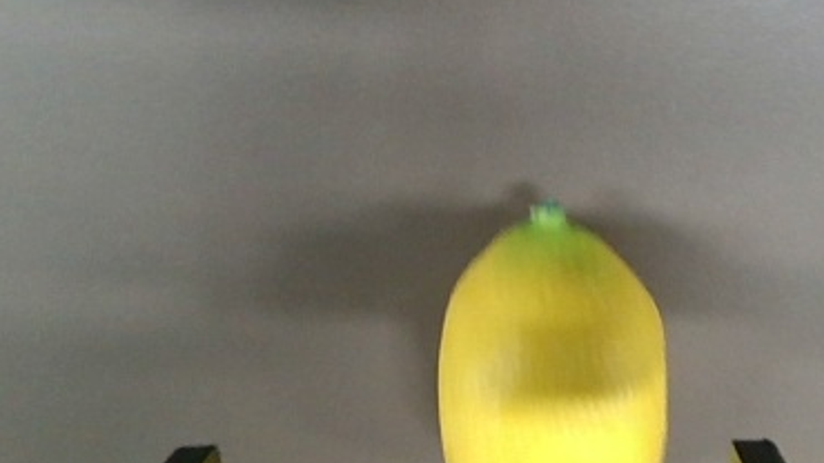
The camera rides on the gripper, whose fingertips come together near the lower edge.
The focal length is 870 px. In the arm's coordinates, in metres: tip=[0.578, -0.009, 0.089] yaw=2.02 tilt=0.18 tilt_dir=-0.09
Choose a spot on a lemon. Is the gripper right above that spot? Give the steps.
Lemon: at (553, 379)
Spot straight below the gripper: (502, 352)
Gap right in the image ~ 0.012 m
Gap up in the image ~ -0.005 m
Image right, in the arm's axes = (cos(yaw), sin(yaw)) = (cos(2.02), sin(2.02)) = (-0.434, 0.901)
Image up, in the arm's axes = (-sin(yaw), cos(yaw)) = (-0.901, -0.434)
Move = gap right * image right + gap up * image up = 0.012 * (-0.434, 0.901) + (-0.005) * (-0.901, -0.434) = (-0.001, 0.013) m
Target = tip + move = (0.578, -0.009) + (-0.001, 0.013) = (0.577, 0.004) m
Length of the move = sqrt((-0.001)**2 + 0.013**2) = 0.013 m
Lined up (within 0.02 m)? 0.013 < 0.02, so yes
